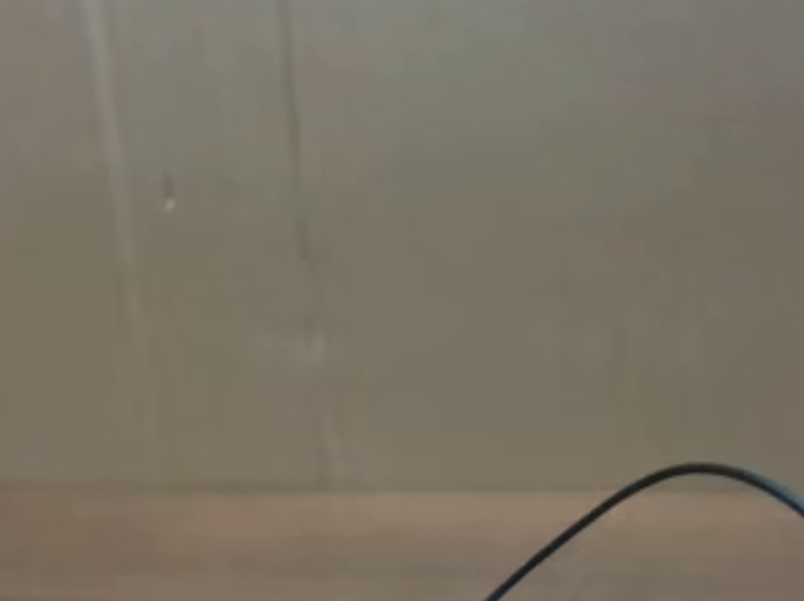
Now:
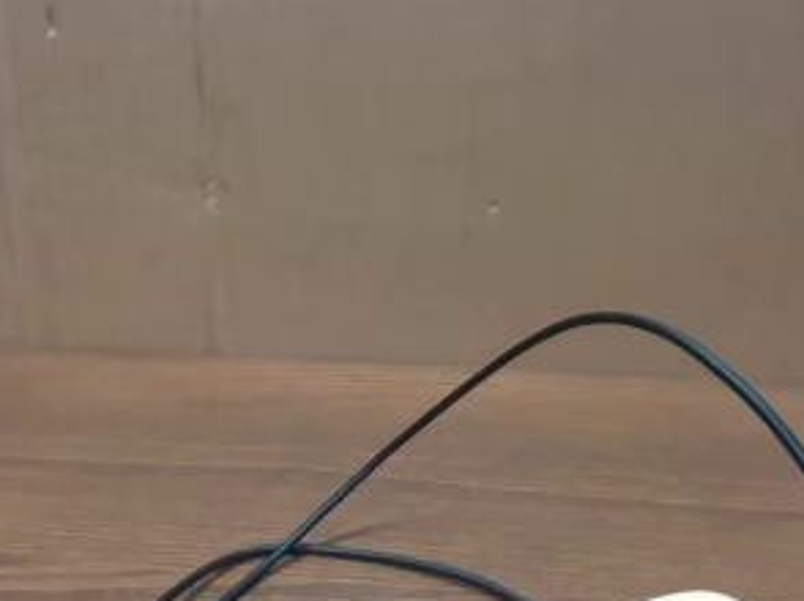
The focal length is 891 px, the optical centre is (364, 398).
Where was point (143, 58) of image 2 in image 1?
[253, 222]
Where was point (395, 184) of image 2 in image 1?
[492, 321]
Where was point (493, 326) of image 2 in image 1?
[596, 450]
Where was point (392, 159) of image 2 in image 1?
[488, 299]
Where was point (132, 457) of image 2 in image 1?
[255, 597]
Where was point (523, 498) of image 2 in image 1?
out of view
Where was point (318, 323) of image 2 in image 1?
[424, 455]
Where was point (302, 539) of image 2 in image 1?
out of view
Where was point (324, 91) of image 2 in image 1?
[420, 241]
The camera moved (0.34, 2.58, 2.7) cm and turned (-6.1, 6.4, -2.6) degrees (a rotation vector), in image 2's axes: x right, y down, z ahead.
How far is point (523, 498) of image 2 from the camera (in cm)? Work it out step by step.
In image 1: out of view, so can't triangulate
Estimated depth ≈ 47.7 cm
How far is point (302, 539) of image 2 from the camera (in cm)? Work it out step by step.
In image 1: out of view, so can't triangulate
Estimated depth ≈ 44.2 cm
